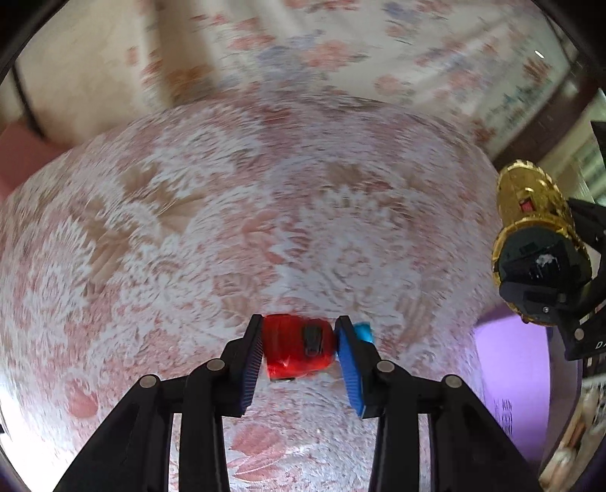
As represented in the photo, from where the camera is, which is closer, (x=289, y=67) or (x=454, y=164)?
(x=454, y=164)

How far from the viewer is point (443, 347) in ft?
0.755

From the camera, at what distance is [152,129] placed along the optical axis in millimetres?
292

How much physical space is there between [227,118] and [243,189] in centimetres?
16.2

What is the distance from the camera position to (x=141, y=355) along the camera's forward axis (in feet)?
0.610

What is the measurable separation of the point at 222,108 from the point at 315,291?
346 millimetres

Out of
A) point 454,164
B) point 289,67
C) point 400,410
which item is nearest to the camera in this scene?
point 400,410

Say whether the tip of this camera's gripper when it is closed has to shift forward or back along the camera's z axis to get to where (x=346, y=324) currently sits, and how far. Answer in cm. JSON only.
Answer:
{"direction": "back", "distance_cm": 2.7}

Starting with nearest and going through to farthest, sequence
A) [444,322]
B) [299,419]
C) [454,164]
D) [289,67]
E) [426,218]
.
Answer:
[299,419] < [444,322] < [426,218] < [454,164] < [289,67]

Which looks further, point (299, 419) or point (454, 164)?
point (454, 164)

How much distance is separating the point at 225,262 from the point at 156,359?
126mm

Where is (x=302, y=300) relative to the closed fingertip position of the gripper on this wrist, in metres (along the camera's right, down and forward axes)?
(0.003, 0.005, 0.098)

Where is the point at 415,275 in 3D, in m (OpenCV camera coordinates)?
(0.141, 0.018, 0.259)

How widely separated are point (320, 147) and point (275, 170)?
3.34 inches

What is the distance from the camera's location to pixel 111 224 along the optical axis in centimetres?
22.7

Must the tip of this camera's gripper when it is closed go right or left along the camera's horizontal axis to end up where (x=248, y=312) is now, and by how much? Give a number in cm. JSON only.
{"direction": "left", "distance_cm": 4.9}

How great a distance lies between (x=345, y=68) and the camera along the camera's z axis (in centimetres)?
48.4

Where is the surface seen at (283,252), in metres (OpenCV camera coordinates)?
(-0.017, -0.009, 0.244)

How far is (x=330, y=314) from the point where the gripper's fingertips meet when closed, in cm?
10.3

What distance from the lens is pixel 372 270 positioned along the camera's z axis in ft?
0.825

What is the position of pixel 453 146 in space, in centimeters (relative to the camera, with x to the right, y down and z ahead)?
(35.8, -26.6, 40.6)

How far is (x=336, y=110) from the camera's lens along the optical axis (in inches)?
14.34

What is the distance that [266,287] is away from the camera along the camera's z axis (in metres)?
0.229

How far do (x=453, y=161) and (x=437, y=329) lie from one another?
0.361 metres

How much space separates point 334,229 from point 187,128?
0.934ft

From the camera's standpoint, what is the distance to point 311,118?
0.341 metres

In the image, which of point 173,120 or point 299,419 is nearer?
point 299,419
